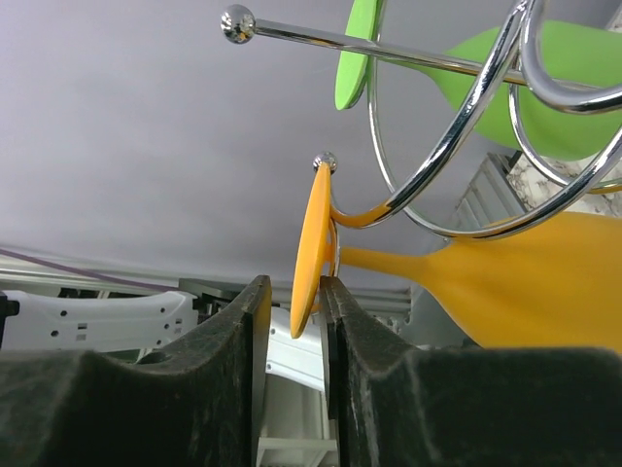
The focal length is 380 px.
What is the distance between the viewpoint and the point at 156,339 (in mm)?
405

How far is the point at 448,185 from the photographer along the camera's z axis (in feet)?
1.70

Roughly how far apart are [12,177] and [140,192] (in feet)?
0.52

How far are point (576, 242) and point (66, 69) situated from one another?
0.46 m

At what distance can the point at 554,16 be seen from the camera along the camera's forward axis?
14.23 inches

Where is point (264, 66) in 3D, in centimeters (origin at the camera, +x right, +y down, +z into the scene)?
(-5.0, -17.4, 39.4)

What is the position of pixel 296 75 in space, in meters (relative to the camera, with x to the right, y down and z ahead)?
(-0.017, -0.168, 0.402)

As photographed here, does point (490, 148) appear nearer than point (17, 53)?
No

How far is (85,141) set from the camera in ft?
1.47

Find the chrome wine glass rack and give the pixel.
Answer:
(437,165)

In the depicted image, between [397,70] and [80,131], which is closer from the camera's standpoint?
[397,70]

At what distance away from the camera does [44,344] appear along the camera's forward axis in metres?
0.33

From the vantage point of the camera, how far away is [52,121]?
0.43 metres

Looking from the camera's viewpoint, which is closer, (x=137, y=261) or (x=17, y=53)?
(x=17, y=53)

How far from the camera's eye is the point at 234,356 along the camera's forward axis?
2.95 inches

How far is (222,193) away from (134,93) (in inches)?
6.12

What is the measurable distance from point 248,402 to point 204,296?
37.5 centimetres

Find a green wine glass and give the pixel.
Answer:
[573, 51]

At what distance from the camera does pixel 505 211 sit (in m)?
0.44
